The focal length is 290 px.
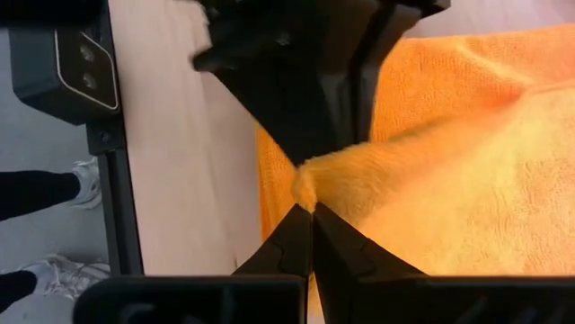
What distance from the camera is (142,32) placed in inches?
8.18

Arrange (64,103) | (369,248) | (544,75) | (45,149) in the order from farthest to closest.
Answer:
(45,149)
(544,75)
(64,103)
(369,248)

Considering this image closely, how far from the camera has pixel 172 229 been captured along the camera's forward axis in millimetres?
178

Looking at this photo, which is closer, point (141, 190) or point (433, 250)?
point (433, 250)

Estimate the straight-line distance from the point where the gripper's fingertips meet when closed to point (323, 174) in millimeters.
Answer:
19

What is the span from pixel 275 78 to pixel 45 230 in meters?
1.309

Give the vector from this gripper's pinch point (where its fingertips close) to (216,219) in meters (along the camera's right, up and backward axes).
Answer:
(-0.053, -0.016, -0.069)

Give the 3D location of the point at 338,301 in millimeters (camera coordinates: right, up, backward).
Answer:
(13, -34, -70)

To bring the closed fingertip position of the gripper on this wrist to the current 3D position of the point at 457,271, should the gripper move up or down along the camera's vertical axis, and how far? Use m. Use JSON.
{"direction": "down", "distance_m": 0.042}

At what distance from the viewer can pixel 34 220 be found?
105.3cm

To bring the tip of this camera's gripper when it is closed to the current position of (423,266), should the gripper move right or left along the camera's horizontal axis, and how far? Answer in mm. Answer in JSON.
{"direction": "right", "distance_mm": 67}

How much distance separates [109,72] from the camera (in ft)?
0.603

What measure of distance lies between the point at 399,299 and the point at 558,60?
22.6 centimetres

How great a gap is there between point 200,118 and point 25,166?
1252 mm

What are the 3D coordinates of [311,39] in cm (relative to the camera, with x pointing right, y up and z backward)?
(0.8, 3.7, -8.5)

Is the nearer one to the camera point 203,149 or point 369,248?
point 369,248

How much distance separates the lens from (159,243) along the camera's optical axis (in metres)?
0.177

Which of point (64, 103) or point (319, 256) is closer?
point (319, 256)

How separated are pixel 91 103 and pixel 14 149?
1282 millimetres

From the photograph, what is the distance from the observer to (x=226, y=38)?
9.1cm

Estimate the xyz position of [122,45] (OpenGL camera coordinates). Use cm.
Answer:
(-11.7, 8.5, -20.7)

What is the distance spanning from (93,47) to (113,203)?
98mm

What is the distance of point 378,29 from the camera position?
9.7 cm

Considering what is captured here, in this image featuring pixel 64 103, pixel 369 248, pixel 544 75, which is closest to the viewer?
pixel 369 248

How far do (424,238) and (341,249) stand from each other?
0.116 metres

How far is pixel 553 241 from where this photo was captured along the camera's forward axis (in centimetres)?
16.1

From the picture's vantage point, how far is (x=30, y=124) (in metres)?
1.092
